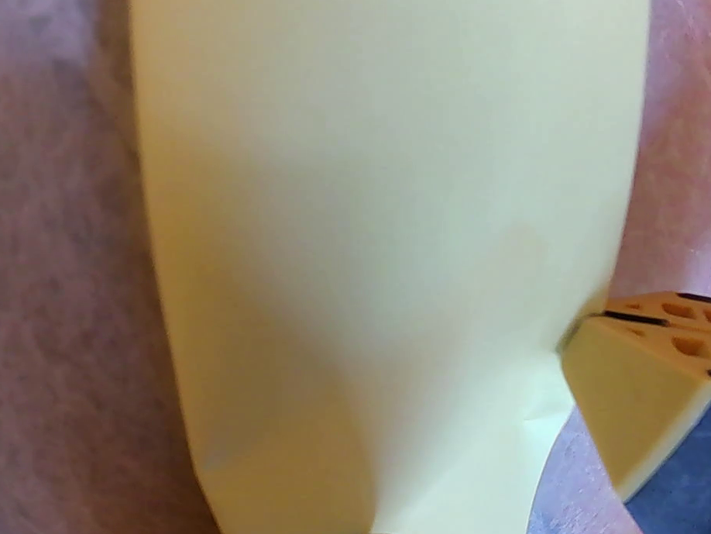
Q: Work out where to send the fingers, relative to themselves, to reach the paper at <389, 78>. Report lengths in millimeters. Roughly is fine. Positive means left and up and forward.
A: -19, 78, 8
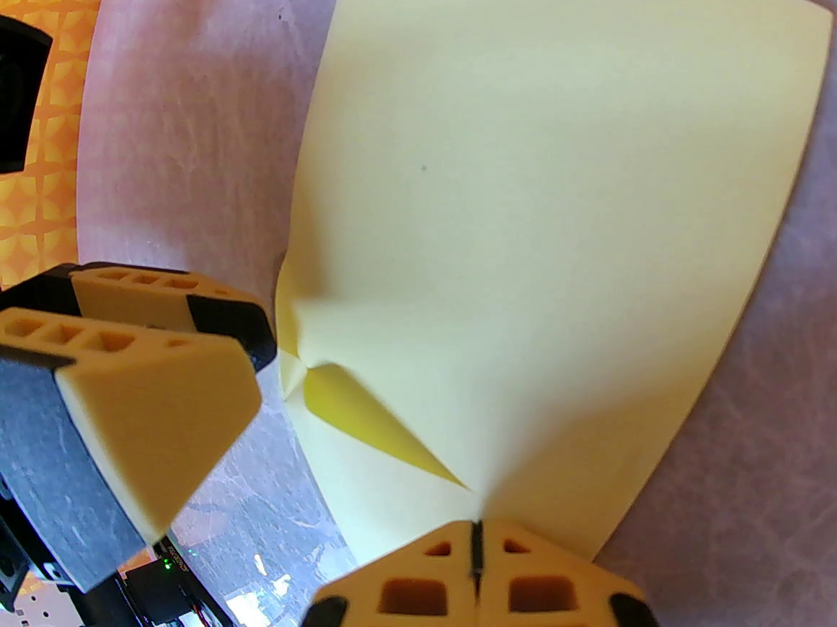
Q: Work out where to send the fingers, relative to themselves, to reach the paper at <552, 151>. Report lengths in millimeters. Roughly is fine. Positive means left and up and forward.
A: -11, 70, 16
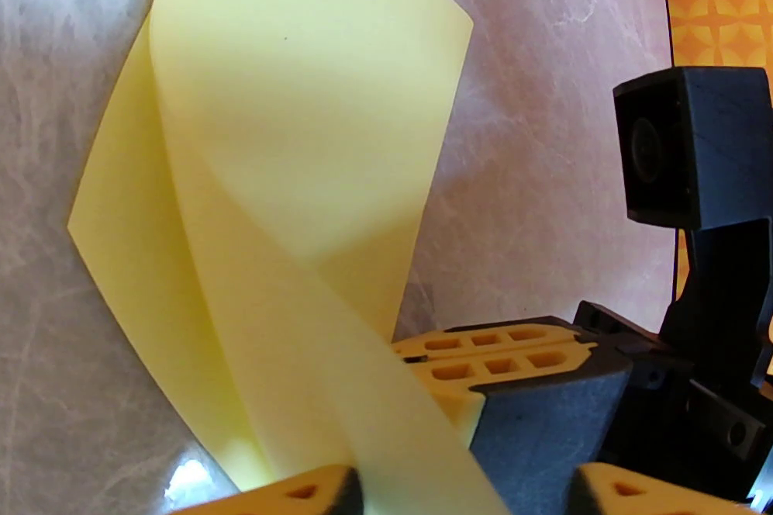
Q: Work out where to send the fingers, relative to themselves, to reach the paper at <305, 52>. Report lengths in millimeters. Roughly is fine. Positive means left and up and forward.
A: 27, 66, 64
